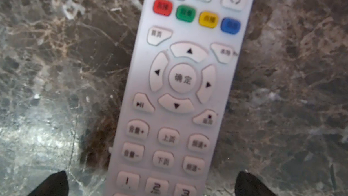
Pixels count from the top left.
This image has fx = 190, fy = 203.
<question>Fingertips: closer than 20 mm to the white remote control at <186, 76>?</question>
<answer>nope</answer>
